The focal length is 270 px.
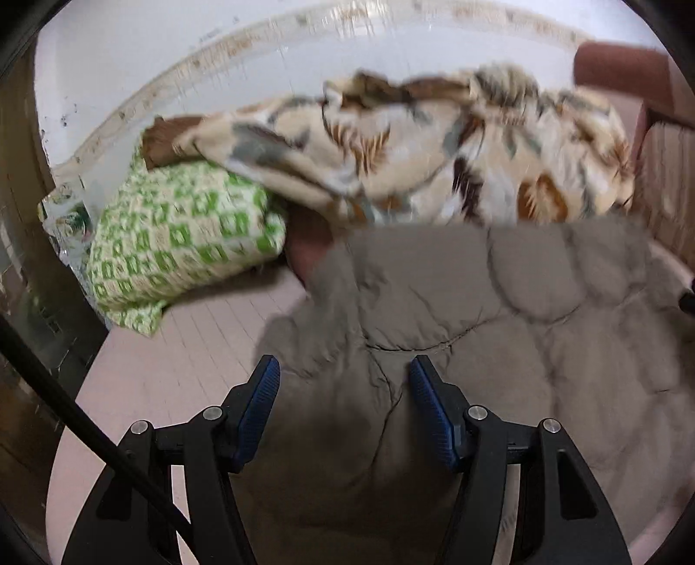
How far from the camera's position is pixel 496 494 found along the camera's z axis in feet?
0.137

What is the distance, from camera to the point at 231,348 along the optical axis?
1.206 ft

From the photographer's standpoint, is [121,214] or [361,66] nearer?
[121,214]

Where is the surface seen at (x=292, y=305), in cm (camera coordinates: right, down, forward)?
(-9.0, 2.6, 43.9)

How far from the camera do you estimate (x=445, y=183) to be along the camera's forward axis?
37.8 centimetres

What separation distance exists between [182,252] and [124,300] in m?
0.234

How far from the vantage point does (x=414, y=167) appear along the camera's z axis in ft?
1.237

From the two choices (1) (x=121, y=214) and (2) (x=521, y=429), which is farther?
(1) (x=121, y=214)

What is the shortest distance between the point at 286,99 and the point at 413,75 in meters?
0.333

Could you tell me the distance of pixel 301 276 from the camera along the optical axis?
49.1 centimetres

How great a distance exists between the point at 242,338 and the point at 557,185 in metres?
0.600

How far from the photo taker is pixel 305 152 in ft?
1.184

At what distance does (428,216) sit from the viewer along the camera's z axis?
0.382m

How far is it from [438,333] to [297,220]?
13.90 inches

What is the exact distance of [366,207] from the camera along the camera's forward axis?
372 mm

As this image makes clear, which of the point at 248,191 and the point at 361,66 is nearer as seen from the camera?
the point at 248,191

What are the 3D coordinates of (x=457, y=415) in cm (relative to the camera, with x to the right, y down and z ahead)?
(3.7, 4.2, 7.7)

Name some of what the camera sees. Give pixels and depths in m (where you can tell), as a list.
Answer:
- green-and-white pillow (183, 243): 0.343 m
- pink bed (186, 347): 0.382 m
- leaf-patterned beige blanket (435, 147): 0.370 m
- grey-brown quilted jacket (478, 304)
